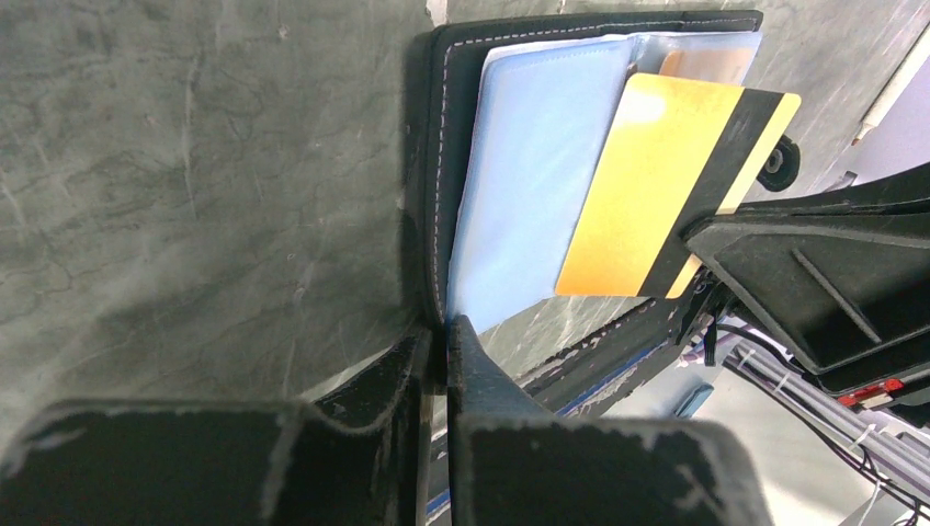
* **end effector approach distance the yellow-orange credit card at (695,132):** 4 cm
* **the yellow-orange credit card at (695,132) horizontal offset from tool tip:** 8 cm right
